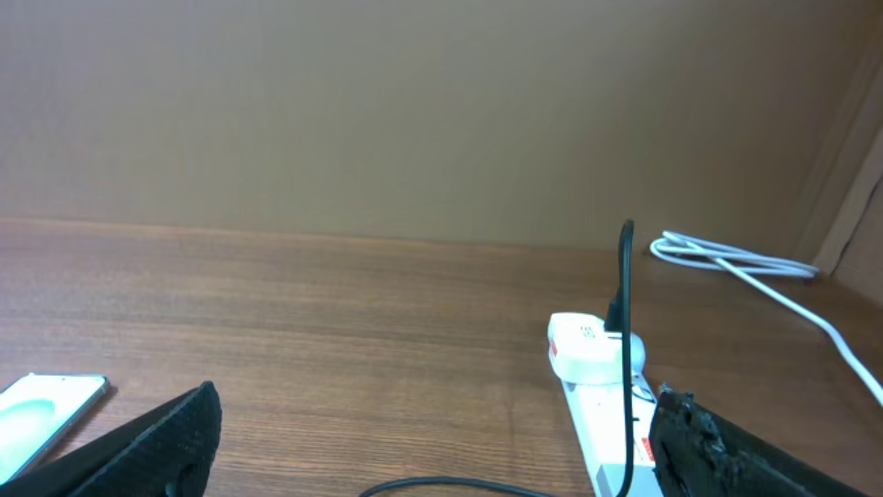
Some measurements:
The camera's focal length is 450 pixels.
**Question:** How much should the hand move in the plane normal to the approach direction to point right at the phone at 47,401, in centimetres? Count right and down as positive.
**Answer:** [-28.6, 16.6]

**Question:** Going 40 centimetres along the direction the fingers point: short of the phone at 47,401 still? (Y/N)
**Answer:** N

